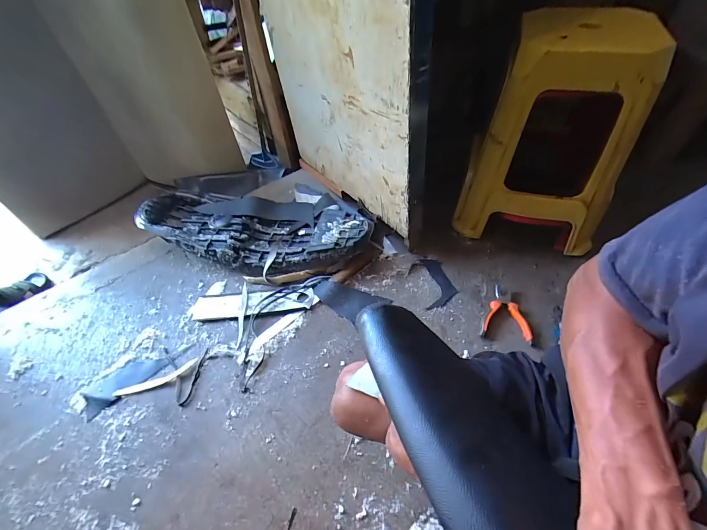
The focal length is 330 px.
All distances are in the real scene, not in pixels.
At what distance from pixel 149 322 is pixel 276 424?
438mm

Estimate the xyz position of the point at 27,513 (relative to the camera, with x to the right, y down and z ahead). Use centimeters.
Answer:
(-58.1, 44.3, 59.3)

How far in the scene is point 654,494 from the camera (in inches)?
8.09

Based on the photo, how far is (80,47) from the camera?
3.265 feet

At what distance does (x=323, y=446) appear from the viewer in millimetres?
628

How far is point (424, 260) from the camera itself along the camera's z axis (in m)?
0.906

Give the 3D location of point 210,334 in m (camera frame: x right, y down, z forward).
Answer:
(-0.346, 0.170, 0.803)

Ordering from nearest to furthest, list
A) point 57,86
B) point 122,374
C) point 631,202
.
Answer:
point 122,374
point 57,86
point 631,202

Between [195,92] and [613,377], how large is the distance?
4.236ft

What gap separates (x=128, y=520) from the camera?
0.575 metres

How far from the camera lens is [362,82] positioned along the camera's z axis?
67.6 centimetres

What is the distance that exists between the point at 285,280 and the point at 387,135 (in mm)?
436

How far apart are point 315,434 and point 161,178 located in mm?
1248

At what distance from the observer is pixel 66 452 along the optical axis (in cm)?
65.6

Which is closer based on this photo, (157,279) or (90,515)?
(90,515)

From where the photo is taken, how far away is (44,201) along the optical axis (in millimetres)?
1209

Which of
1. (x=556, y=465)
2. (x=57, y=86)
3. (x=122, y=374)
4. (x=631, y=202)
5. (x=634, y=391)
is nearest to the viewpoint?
(x=634, y=391)

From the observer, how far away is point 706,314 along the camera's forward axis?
20.7 cm

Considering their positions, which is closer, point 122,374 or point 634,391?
point 634,391

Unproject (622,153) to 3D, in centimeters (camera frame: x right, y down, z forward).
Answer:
(57.7, -23.9, 69.7)

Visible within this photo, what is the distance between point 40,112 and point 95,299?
2.311 ft

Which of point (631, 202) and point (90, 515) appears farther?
point (631, 202)

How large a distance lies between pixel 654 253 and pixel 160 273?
104.0cm
